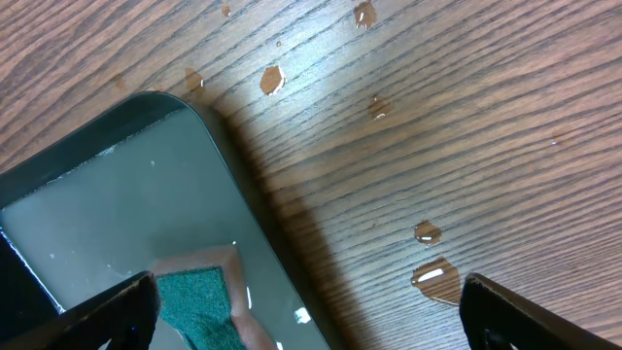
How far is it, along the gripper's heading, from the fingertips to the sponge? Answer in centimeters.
7 centimeters.
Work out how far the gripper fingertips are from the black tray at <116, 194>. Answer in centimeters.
15 centimeters.
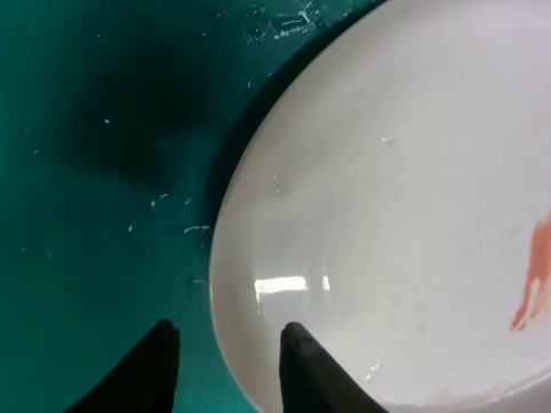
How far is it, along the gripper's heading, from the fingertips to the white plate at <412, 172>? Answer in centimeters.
5 centimeters.
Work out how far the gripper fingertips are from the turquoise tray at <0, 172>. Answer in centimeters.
9 centimeters.
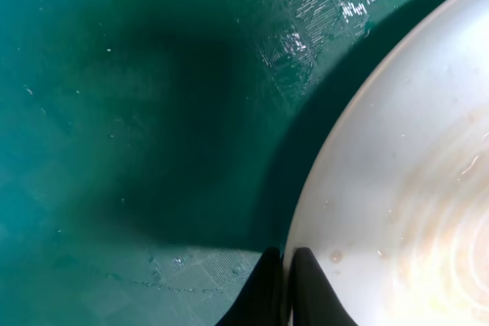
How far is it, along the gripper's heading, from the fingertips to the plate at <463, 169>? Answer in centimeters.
2 centimeters.
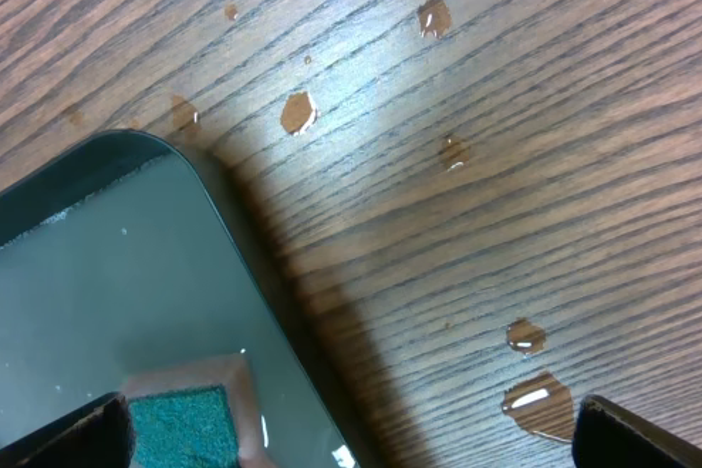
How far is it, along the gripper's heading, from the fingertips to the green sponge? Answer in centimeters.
7 centimeters.
